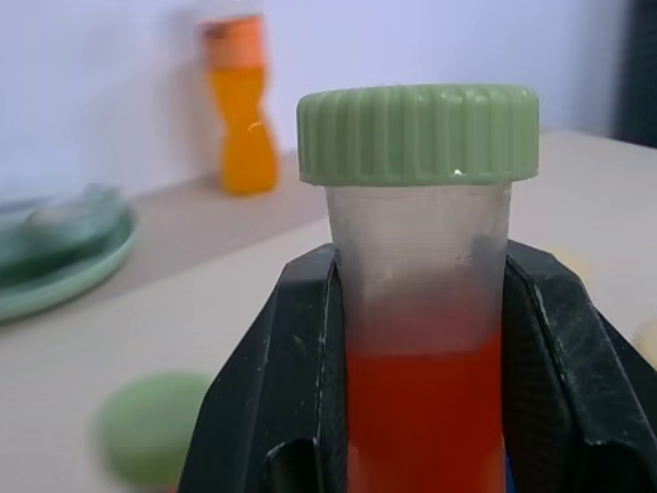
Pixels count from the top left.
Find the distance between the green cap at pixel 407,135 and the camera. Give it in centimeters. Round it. The depth is 7 cm.
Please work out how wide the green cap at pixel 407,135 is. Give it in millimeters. 12 mm
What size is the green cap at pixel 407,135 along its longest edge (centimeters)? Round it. Roughly 3 cm at its longest.
